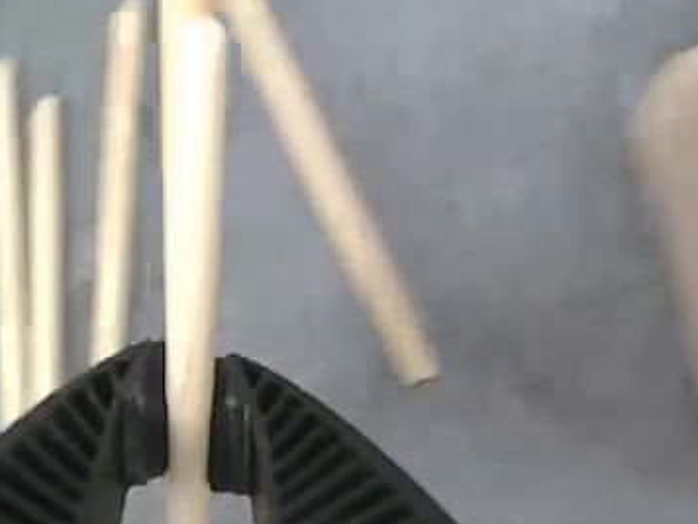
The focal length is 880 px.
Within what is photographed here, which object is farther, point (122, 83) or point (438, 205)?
point (438, 205)

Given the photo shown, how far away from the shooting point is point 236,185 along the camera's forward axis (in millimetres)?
211

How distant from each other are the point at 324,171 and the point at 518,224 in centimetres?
5.2

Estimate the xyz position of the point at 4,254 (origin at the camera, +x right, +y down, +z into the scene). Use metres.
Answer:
(-0.080, -0.002, 0.200)

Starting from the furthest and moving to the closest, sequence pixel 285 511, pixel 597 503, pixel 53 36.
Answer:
pixel 597 503
pixel 53 36
pixel 285 511

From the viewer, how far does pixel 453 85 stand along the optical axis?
218mm

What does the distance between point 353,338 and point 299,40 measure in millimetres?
75

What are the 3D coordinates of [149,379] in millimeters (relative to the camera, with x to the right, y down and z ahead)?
(-27, 16, 120)

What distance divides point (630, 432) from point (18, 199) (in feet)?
0.554

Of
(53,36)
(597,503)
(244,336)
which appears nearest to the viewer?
(53,36)

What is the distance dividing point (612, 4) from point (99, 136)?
0.129 meters

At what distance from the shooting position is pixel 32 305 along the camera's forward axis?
20.3 cm

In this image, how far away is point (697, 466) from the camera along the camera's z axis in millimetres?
252

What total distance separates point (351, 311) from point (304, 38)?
68mm

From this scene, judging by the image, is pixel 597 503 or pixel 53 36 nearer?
pixel 53 36

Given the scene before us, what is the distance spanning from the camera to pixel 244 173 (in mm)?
211

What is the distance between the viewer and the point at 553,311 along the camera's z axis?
0.772 feet

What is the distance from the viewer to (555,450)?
24.2 centimetres

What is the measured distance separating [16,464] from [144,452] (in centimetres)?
1.9

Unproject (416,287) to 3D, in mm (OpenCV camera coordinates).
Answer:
(17, 6, 226)

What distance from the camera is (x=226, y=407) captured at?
122mm

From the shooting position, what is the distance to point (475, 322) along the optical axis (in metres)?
0.231

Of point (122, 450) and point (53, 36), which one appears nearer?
point (122, 450)
